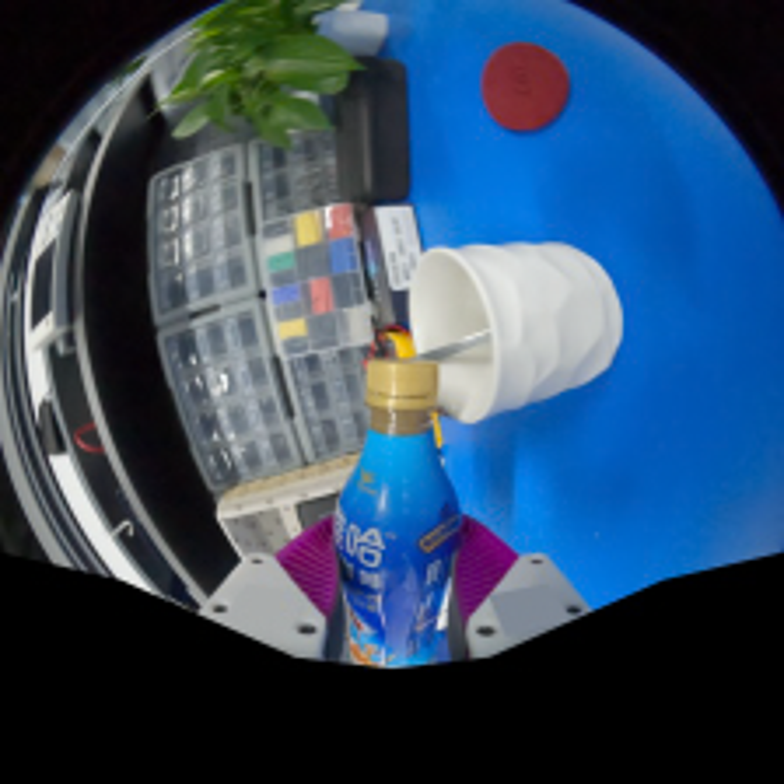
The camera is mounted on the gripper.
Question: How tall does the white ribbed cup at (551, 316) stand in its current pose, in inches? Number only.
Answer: 3.6

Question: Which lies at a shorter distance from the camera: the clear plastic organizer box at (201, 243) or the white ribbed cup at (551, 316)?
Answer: white ribbed cup

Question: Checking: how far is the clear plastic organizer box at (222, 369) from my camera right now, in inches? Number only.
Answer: 16.0

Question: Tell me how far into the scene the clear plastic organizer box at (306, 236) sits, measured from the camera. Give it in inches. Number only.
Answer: 14.0

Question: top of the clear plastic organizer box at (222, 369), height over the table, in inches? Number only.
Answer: 14.4

